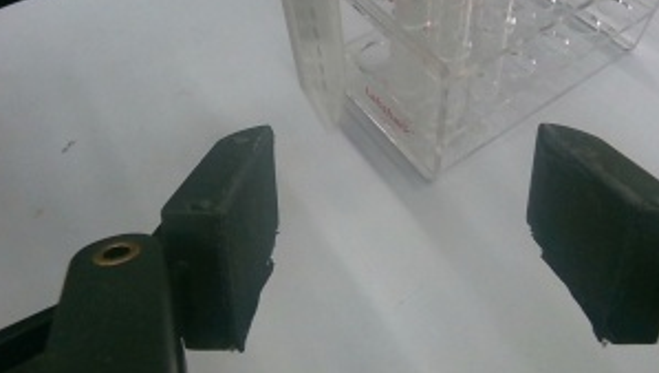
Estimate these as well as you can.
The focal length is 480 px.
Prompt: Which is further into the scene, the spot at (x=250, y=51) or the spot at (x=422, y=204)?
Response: The spot at (x=250, y=51)

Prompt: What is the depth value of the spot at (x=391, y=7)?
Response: 204 mm

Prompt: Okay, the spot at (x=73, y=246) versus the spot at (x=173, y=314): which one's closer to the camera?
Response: The spot at (x=173, y=314)

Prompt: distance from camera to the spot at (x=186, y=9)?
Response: 328 mm

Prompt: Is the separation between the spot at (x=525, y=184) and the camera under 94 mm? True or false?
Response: False

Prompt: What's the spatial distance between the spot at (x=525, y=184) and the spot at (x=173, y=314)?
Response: 202 mm

